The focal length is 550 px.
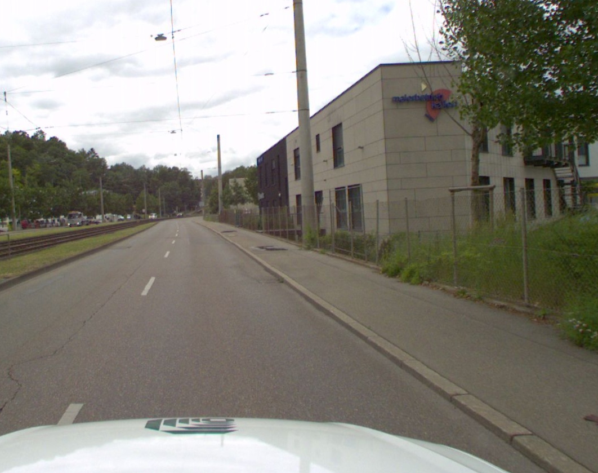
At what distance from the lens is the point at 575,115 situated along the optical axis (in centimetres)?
805

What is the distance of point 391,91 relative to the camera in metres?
24.4

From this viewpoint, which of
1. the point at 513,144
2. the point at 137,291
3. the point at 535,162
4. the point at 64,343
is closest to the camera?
the point at 64,343

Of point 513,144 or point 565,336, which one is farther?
point 513,144

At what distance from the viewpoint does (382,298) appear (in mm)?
9476

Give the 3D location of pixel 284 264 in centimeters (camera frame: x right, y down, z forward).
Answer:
(-56, 76, 1579)

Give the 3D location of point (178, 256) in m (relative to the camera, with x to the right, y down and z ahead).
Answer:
(-4.45, 0.71, 19.38)

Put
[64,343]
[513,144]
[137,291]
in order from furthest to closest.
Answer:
[137,291] > [513,144] > [64,343]

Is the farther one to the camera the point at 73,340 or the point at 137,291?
the point at 137,291

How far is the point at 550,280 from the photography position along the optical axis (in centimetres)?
780

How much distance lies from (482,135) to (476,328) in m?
7.16

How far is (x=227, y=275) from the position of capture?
536 inches

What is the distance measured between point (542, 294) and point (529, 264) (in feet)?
1.36

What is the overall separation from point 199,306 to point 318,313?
6.31 feet

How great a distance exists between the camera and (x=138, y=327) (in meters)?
7.19

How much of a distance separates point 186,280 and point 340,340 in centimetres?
639

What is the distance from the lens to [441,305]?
862 centimetres

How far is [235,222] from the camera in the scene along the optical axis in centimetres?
5168

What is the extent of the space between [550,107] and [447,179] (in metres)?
17.5

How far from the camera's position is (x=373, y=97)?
25.4 meters

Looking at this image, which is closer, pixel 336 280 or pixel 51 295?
pixel 51 295

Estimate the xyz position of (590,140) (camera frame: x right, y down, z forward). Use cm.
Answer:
(369, -128, 814)

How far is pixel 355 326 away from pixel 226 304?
2677 millimetres
